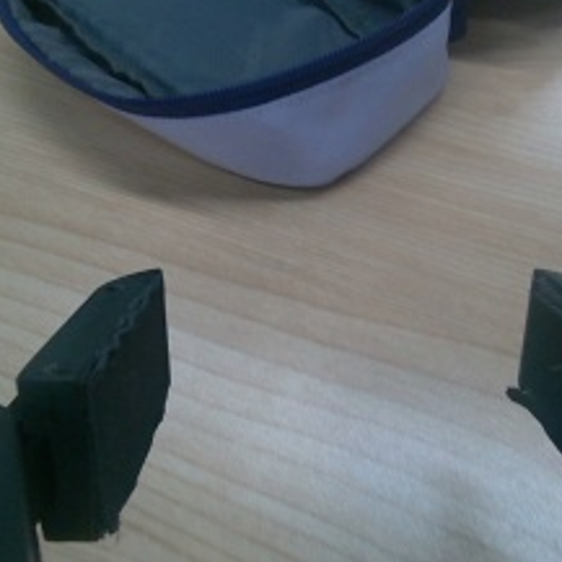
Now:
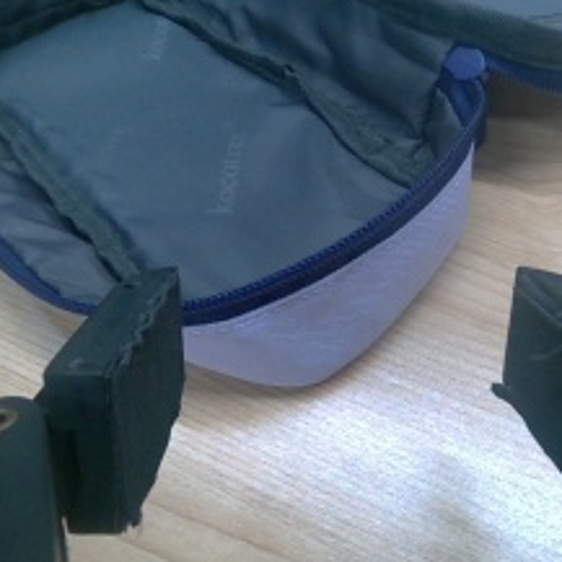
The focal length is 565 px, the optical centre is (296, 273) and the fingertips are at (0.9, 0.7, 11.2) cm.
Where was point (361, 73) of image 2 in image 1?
out of view
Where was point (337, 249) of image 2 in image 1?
[338, 56]
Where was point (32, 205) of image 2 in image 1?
[93, 64]
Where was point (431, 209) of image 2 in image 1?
[417, 42]
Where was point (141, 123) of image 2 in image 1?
[180, 19]
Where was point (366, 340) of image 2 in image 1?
[365, 152]
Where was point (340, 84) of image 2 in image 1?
out of view
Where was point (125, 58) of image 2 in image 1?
out of view
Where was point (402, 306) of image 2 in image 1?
[392, 132]
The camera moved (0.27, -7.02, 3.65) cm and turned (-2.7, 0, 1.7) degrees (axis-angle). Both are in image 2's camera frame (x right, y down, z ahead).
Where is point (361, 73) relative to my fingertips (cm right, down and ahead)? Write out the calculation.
In image 1: out of view, so can't triangulate
Estimated depth ≈ 20.1 cm
Right of the camera = (x − centre x) × depth / focal length = (361 − 296) × 20.1 / 565 = 2.3 cm
Down from the camera = (y − centre y) × depth / focal length = (73 − 273) × 20.1 / 565 = -7.1 cm
From the fingertips = (right, down, depth) − fingertips = (2.3, -7.1, 20.1) − (0.9, 0.7, 11.2) = (1.4, -7.8, 8.9) cm
If I closed now, would that point be between the fingertips? no
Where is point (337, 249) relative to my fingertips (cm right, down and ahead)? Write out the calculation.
In image 1: (338, 56)
Lens distortion: small
Corrected for the turn = (338, 56) rotated by (2.7, 0, -1.7) degrees = (332, 24)
Shift in y = 24 − 249 = -225 px
Pixels from centre = 24 − 273 = -249 px
Depth = (focal length × move down − pixels from centre × move ahead) / shift = (565 × (-7.02) − (-249) × 3.65) / (-225) = (-3966.3 − (-908.85)) / (-225) = -3057.45 / (-225) = 13.6 cm
Right of the camera = (x − centre x) × depth / focal length = (337 − 296) × 13.6 / 565 = 1.0 cm
Down from the camera = (y − centre y) × depth / focal length = (249 − 273) × 13.6 / 565 = -0.6 cm
From the fingertips = (right, down, depth) − fingertips = (1.0, -0.6, 13.6) − (0.9, 0.7, 11.2) = (0.1, -1.3, 2.4) cm
If I closed now, would that point be between the fingertips? no
